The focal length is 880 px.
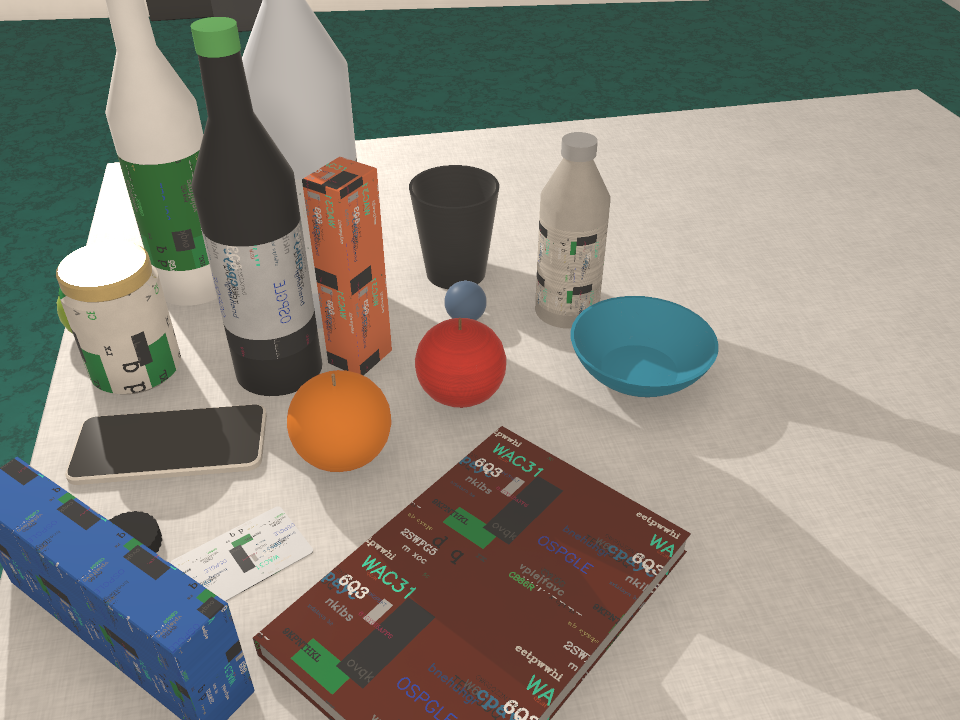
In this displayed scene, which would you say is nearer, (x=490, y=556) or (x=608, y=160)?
(x=490, y=556)

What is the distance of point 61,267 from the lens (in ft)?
2.302

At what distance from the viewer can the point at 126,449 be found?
0.690m

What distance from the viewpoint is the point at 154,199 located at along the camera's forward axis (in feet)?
2.556

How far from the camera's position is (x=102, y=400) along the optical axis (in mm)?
747

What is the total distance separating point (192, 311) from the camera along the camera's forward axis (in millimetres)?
846

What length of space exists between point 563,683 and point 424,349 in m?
0.290

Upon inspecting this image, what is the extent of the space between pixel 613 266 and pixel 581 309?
115 millimetres

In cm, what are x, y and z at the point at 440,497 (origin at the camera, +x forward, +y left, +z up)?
(63.5, 2.9, -10.0)

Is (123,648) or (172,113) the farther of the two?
(172,113)

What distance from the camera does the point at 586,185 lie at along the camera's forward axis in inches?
29.21

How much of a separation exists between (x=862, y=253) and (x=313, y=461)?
622mm

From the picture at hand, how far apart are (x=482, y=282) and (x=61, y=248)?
1724 mm

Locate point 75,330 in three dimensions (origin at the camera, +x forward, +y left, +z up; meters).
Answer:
(0.712, 0.328, 0.024)

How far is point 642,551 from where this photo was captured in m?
0.598

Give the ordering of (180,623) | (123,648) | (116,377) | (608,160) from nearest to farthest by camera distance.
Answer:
(180,623), (123,648), (116,377), (608,160)

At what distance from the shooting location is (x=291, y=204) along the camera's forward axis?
2.176 ft
